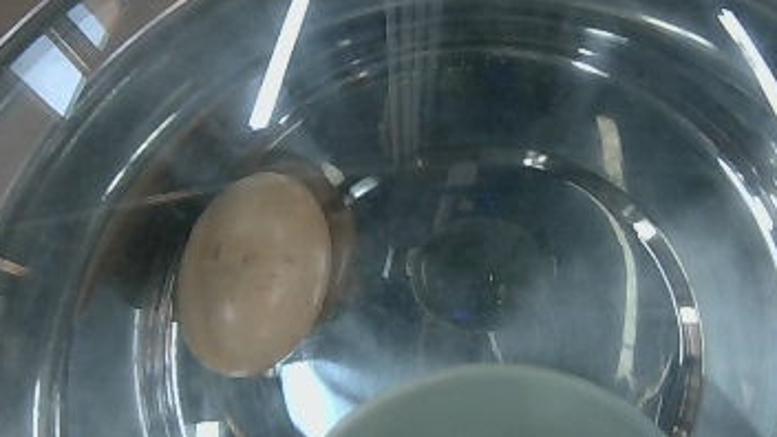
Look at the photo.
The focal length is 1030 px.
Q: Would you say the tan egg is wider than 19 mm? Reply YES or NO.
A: YES
